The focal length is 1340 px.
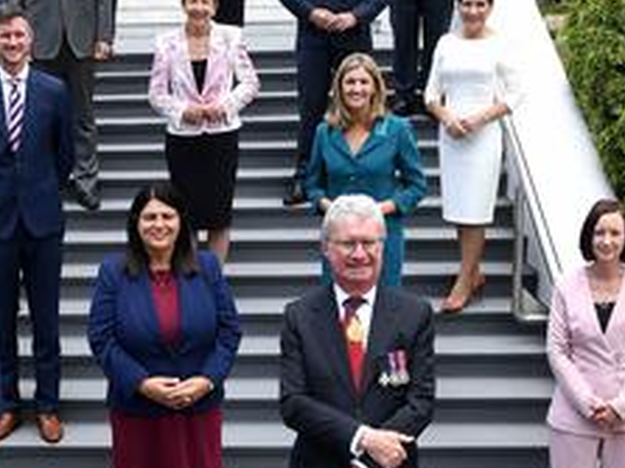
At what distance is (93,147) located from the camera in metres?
8.31

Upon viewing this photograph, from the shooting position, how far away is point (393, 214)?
6549mm

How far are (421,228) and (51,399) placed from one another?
2728 millimetres

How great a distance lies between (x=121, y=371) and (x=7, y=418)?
1.51m

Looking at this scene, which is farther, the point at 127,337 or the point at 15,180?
the point at 15,180

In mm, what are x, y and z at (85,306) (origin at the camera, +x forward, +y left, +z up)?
(7511, 1289, -415)

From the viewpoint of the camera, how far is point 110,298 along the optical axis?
5.34m

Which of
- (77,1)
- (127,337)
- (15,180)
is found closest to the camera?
(127,337)

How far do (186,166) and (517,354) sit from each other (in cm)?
201

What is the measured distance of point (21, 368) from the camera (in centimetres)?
718

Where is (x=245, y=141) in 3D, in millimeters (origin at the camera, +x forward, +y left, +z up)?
(9146, 464, 633)

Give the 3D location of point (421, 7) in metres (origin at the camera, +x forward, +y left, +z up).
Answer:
(9.00, -0.72, 1.51)

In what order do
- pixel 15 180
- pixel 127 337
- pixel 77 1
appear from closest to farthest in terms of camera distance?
1. pixel 127 337
2. pixel 15 180
3. pixel 77 1

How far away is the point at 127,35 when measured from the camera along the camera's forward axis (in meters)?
11.3

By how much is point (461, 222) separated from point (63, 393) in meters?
2.34

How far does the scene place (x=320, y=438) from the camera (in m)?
4.48

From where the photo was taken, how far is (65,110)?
253 inches

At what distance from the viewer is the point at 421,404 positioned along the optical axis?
4590mm

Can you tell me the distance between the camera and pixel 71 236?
796cm

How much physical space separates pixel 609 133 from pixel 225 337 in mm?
3399

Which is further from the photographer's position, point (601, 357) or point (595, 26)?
point (595, 26)

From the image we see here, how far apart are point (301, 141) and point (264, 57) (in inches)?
82.2

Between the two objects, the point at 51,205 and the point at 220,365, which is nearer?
the point at 220,365
